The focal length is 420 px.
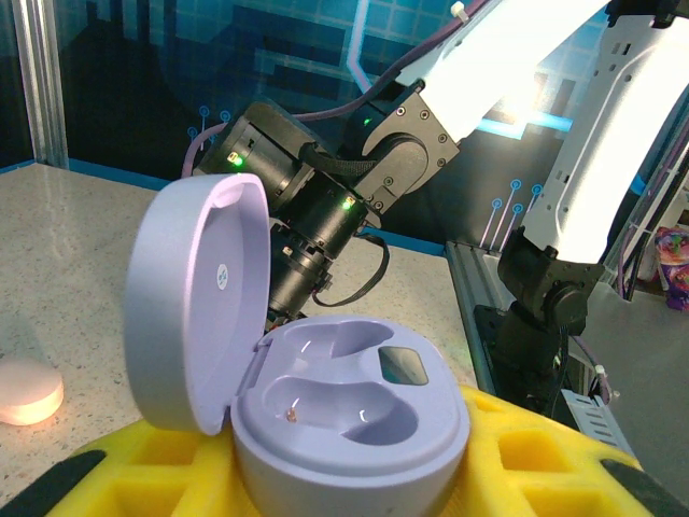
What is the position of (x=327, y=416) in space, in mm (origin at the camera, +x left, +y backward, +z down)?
(3, -69, 26)

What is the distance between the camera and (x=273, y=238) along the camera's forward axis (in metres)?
0.316

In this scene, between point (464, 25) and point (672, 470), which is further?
point (672, 470)

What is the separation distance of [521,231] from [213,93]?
536 mm

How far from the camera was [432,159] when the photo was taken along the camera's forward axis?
0.972 ft

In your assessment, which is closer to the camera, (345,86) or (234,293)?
(234,293)

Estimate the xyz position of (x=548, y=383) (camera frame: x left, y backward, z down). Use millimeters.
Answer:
(-213, -434, 131)

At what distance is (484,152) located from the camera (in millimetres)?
681

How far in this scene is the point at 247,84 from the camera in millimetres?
676

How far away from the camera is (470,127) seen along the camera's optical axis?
29.5 cm

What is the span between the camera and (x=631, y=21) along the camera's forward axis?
0.315 m

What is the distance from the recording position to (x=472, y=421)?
0.227 feet

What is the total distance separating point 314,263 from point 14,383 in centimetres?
22.8

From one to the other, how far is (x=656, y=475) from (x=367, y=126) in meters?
0.396

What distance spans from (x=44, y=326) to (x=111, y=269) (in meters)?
0.110

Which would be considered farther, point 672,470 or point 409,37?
point 409,37

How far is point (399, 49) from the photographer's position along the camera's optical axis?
0.631m
